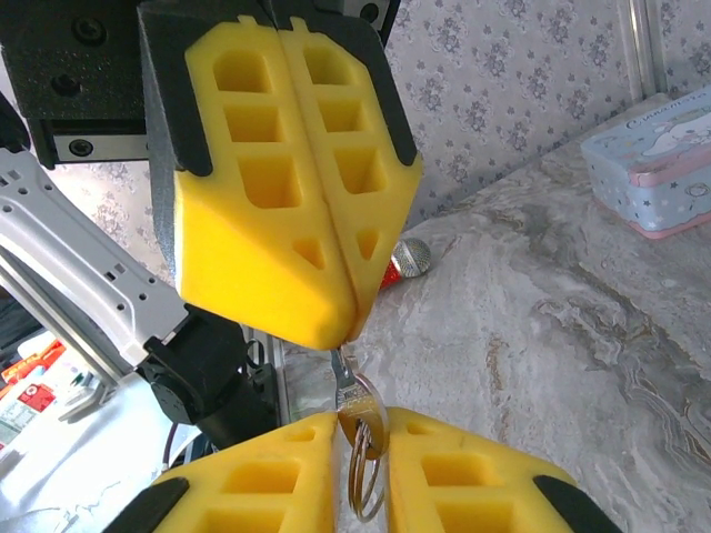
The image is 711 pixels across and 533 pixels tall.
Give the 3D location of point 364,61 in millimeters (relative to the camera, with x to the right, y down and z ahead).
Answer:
(2, -46, 97)

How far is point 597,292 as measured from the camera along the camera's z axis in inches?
15.70

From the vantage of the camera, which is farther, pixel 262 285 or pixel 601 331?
pixel 601 331

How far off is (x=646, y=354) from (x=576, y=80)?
563 millimetres

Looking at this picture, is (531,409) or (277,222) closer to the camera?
(277,222)

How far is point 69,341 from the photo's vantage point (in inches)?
24.83

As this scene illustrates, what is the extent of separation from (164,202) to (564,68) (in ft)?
2.594

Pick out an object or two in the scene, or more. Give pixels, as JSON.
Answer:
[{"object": "key ring", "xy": [357, 483]}]

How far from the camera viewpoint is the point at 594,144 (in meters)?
0.475

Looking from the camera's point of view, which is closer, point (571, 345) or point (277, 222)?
point (277, 222)

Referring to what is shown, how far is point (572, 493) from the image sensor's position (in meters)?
0.059

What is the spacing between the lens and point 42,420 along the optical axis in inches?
25.39

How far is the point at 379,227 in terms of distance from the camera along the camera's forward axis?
8.4cm

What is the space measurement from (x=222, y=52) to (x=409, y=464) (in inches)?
3.16

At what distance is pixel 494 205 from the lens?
0.628 m

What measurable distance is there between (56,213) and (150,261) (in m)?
0.335

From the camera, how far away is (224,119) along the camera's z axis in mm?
77

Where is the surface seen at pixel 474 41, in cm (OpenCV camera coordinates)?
(18.0, -34.5, 65.8)
